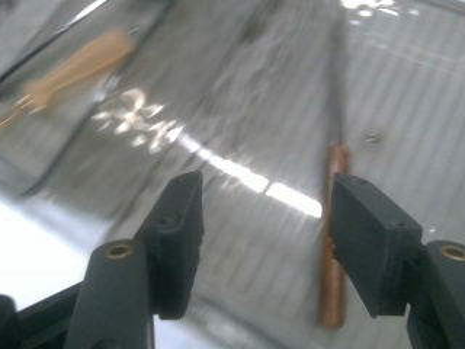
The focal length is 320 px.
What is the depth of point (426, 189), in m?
0.187
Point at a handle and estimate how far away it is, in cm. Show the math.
Position in the image: (103, 51)
Opposite edges: (27, 99), (127, 37)
Span in the image = sqrt((127 - 27)**2 + (99 - 37)**2) = 118 px
Real span ~ 8.2 cm
Distance = focal length * real span / span in the image = 320 * 8.2 / 118 = 22.2 cm
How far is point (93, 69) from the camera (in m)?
0.223
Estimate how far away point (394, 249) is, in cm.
6.9
